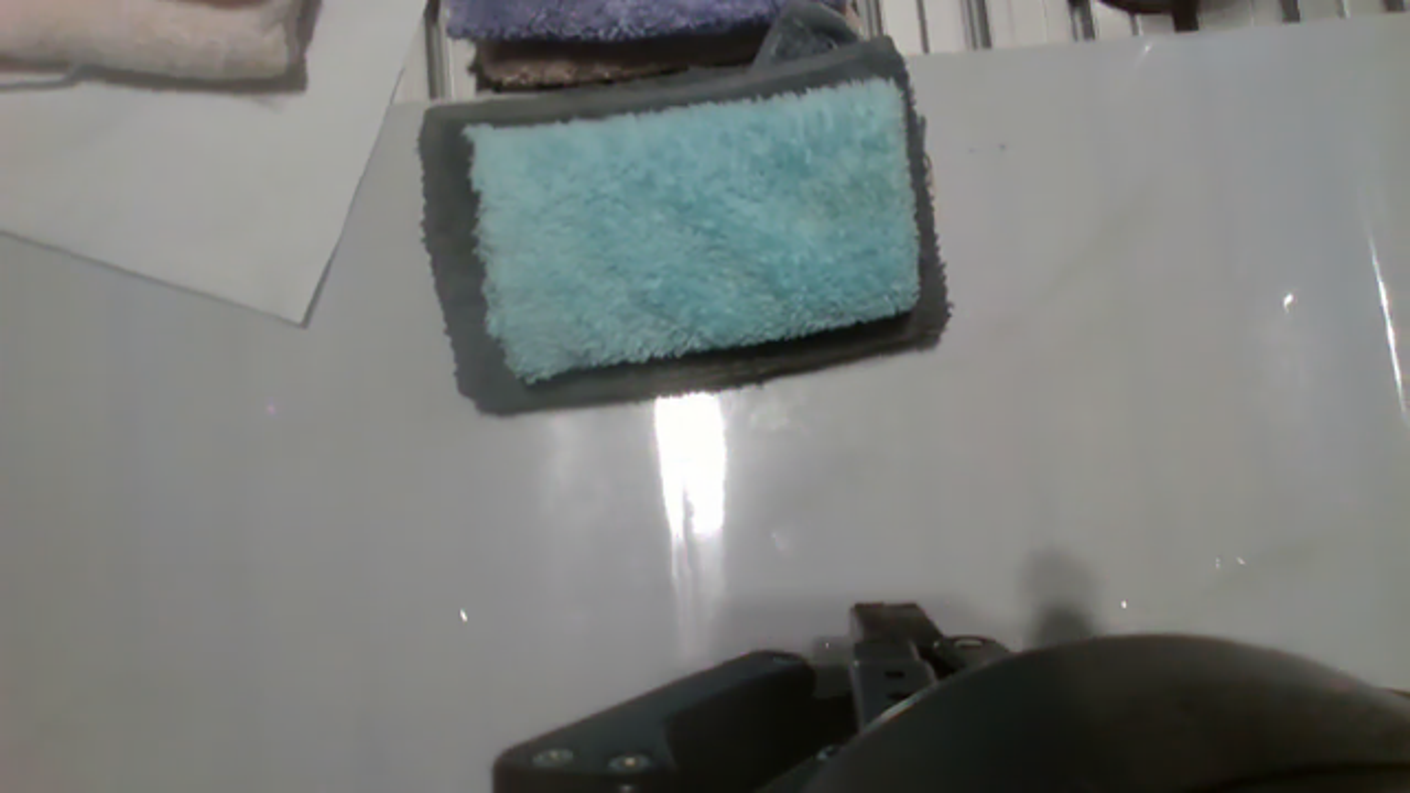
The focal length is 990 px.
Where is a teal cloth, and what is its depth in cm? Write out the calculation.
Location: (697, 227)
Endpoints: (481, 255), (912, 206)
Apparent size = √((912 − 481)² + (255 − 206)²) = 434 px
True size ≈ 14.4 cm
Distance from the camera = focal length × true size ÷ apparent size = 990 × 14.4 ÷ 434 = 32.8 cm
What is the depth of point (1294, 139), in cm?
41.9
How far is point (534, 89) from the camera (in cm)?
41.7
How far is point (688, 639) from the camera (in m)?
0.394
